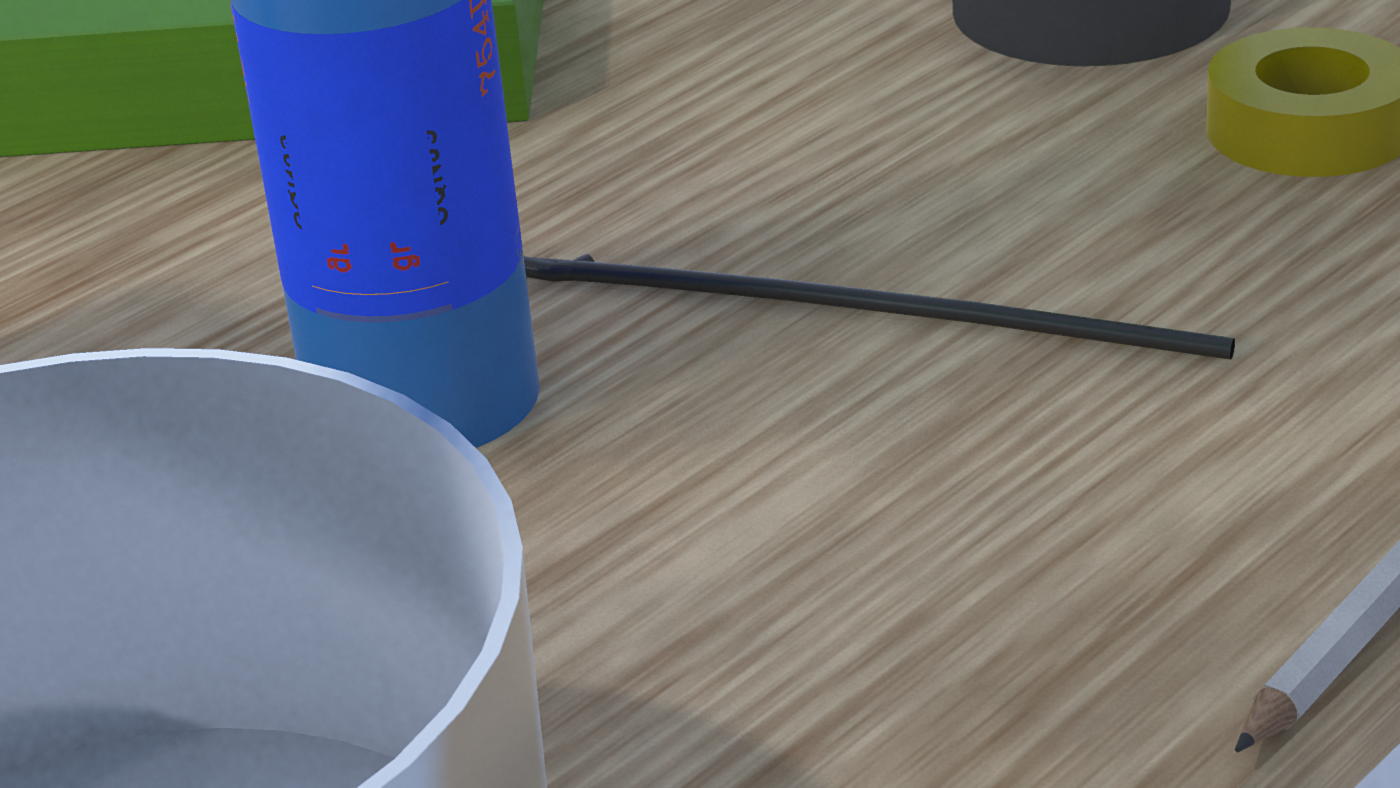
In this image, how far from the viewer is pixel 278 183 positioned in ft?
2.070

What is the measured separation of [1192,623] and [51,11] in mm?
419

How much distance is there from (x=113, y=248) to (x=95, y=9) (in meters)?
0.091

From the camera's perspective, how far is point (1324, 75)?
0.780 m

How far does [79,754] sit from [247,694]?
38mm

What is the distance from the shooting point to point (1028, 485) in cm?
63.1

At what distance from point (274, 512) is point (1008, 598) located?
16.5 cm

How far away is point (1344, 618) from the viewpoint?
1.844 feet

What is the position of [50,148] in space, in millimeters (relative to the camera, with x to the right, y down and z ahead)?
(-199, -75, 822)

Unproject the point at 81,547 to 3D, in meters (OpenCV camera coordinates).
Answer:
(-0.126, 0.031, 0.545)

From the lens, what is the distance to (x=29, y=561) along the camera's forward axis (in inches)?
21.40

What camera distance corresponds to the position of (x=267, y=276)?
74.6 centimetres

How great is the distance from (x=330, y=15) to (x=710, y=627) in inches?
6.31

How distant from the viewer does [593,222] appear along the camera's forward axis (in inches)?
29.87

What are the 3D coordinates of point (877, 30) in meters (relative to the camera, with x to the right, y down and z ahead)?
(0.057, -0.116, 0.854)

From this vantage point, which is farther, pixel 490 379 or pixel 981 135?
pixel 981 135

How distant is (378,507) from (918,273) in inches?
9.44

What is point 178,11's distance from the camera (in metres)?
0.809

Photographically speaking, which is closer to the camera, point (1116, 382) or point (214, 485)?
point (214, 485)

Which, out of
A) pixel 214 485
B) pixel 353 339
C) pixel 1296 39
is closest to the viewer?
pixel 214 485

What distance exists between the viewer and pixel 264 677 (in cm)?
56.1

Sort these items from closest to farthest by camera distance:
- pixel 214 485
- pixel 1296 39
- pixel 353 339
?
1. pixel 214 485
2. pixel 353 339
3. pixel 1296 39

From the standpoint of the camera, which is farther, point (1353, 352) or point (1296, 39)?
point (1296, 39)
